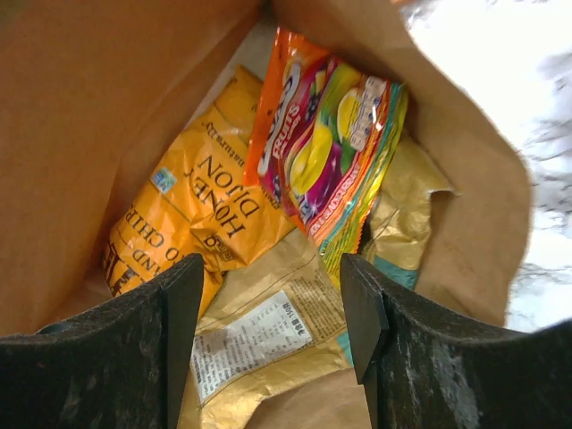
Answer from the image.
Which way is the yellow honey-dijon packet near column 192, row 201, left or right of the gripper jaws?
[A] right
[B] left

B

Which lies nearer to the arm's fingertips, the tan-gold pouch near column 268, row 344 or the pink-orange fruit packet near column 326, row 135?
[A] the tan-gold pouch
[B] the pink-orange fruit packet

B

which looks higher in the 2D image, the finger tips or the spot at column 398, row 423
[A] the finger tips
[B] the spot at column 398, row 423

A

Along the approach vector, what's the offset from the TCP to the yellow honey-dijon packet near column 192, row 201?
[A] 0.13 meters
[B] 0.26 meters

A

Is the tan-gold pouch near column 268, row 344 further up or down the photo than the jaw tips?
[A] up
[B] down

B

